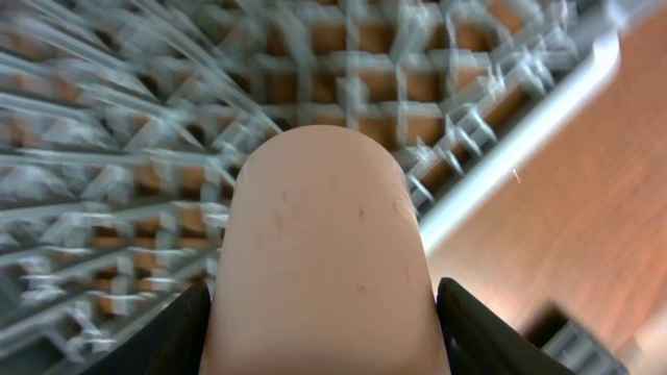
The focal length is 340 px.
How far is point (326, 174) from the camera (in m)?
0.094
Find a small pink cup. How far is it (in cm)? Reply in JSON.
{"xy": [324, 240], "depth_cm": 8.0}
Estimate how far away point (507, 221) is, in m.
0.274
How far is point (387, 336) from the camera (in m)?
0.071
